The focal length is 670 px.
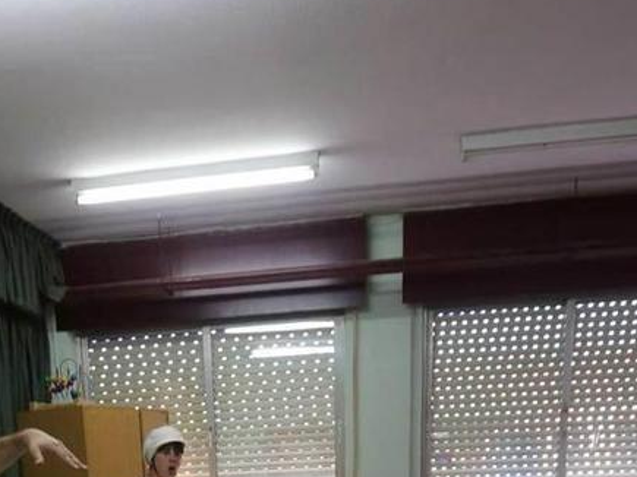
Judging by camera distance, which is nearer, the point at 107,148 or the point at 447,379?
the point at 107,148

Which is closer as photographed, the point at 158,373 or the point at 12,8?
the point at 12,8

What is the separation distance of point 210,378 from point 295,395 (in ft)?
1.93

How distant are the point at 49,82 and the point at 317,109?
1.09 m

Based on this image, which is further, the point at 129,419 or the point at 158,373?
the point at 158,373

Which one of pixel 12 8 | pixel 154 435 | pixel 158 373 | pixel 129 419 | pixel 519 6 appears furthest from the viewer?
pixel 158 373

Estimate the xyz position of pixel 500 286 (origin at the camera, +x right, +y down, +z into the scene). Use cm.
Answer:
(110, 30, 436)

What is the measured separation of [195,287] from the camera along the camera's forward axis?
415cm

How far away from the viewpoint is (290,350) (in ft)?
14.9

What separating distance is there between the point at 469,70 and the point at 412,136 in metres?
0.64

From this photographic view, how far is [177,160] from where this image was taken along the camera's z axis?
10.6ft

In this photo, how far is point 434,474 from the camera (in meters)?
4.62

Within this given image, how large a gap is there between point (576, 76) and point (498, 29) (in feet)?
1.92

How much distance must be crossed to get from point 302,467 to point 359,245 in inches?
62.0

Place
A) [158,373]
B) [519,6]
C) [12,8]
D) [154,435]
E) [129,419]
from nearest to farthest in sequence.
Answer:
[12,8]
[519,6]
[154,435]
[129,419]
[158,373]

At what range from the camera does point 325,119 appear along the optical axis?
294cm

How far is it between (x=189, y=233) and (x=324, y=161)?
4.12 feet

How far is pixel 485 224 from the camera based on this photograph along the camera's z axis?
4332 mm

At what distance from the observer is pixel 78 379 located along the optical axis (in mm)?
4394

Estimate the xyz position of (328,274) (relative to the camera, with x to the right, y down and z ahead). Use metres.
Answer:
(0.05, 0.22, 4.21)

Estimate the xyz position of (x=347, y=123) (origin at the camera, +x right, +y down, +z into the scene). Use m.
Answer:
(0.12, -0.51, 3.00)

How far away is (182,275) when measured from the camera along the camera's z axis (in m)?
4.22

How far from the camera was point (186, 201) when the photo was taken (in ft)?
12.6
